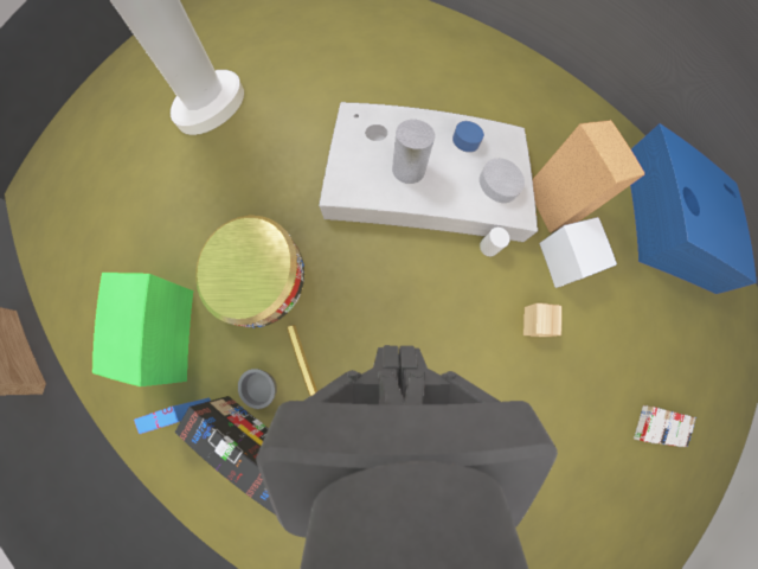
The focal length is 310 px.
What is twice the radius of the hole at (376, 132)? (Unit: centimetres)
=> 2
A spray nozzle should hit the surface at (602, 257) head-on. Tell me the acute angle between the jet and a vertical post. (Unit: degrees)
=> 0
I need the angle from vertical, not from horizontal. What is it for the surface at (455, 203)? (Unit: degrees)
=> 90
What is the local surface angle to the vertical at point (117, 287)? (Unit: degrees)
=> 90
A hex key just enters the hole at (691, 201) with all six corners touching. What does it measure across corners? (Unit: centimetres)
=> 3
